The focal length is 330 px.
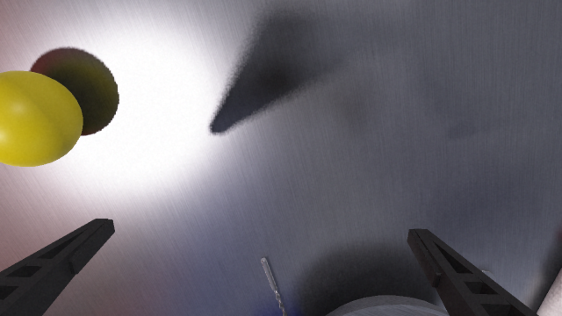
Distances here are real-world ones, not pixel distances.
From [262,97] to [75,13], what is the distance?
0.09 metres

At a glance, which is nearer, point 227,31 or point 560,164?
point 227,31

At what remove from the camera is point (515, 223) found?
0.19 m

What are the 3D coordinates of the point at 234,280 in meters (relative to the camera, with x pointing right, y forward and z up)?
(-0.030, 0.212, -0.080)

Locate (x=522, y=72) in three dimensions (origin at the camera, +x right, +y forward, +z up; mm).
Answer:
(115, 155, 41)

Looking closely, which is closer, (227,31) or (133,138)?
(227,31)

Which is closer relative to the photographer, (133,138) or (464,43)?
(464,43)

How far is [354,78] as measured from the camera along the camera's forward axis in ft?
0.52

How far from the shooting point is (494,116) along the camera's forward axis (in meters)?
0.16

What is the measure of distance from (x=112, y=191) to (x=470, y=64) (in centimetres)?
19.9

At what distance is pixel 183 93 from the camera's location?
0.16 m

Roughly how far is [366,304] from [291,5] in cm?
16.2

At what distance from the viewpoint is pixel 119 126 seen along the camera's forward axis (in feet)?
0.56

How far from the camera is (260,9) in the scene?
0.481ft

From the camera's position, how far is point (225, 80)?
6.29 inches

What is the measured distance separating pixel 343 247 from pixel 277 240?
40 mm

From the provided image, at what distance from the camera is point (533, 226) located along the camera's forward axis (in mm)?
191
